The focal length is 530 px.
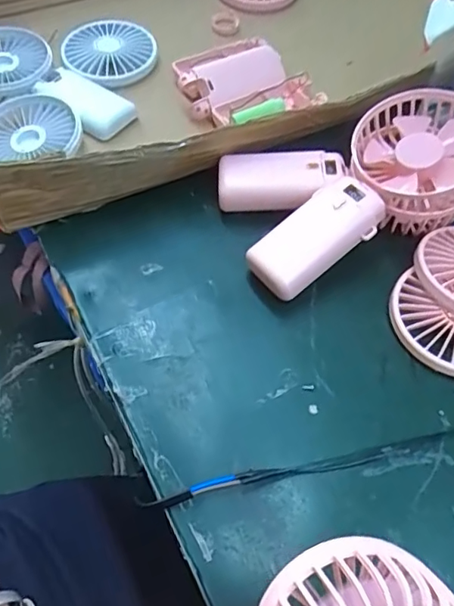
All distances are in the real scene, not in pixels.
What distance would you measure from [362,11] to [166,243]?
36.8 cm

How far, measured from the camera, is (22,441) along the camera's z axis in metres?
1.029

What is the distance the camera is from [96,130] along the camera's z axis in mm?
441

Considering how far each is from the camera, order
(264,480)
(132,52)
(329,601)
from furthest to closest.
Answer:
(132,52) → (264,480) → (329,601)

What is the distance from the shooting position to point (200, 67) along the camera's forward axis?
0.455 metres

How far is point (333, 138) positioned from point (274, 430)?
0.251 m

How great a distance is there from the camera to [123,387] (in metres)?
0.327

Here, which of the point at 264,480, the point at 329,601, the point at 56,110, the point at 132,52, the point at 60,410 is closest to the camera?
the point at 329,601

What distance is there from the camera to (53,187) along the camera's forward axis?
36.8cm

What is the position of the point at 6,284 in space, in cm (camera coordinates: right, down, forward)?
(-57.4, -4.9, 135.7)

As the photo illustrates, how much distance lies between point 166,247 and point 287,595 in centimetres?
25.0

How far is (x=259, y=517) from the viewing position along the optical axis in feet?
0.953

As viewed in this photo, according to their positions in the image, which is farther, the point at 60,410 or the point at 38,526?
the point at 60,410

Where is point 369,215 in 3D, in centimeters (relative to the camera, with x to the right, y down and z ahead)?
(9.4, -5.7, 35.7)

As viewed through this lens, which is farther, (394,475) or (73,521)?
(73,521)

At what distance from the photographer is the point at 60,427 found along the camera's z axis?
3.431ft

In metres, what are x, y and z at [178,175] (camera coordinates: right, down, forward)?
(-0.038, -0.098, 0.411)

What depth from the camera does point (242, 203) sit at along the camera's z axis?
400 mm

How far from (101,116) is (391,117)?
229 millimetres

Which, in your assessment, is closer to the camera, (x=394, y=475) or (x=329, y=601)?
(x=329, y=601)

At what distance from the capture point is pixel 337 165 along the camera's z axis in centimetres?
39.7

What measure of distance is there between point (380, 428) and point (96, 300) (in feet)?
0.657

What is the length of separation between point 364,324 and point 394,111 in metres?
0.165
